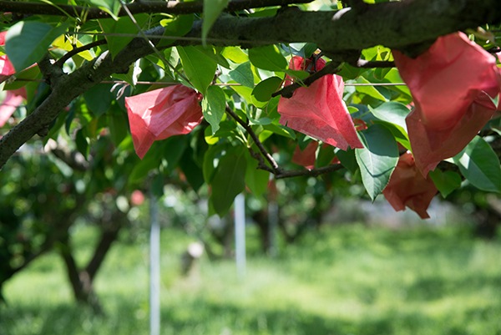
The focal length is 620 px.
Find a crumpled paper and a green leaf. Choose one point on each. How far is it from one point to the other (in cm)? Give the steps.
Crumpled paper: at (448, 96), depth ≈ 70.0 cm
Green leaf: at (377, 159), depth ≈ 94.9 cm
Gap across the image ≈ 7.4 cm
Depth gap = 94.9 - 70.0 = 24.9 cm
Straight-line distance = √(gap across the image² + depth gap²) = √(7.4² + 24.9²) = 26.0 cm
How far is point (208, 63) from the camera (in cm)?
83.7
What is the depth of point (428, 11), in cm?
63.2
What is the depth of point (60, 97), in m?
0.848
